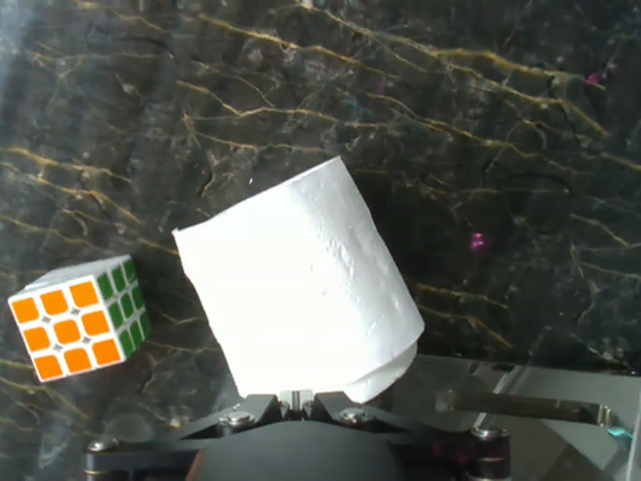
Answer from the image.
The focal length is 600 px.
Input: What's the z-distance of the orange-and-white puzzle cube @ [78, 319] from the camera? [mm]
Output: Roughly 346 millimetres.
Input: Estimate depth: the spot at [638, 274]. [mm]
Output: It's 386 millimetres away.
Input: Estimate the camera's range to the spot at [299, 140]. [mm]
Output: 372 millimetres or so.
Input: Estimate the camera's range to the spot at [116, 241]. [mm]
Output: Looks like 390 millimetres.
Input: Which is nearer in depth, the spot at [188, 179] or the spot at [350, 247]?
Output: The spot at [350, 247].
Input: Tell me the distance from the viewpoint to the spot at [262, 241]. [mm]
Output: The camera is 293 millimetres from the spot at [262, 241].
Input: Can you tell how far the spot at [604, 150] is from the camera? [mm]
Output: About 368 millimetres from the camera.
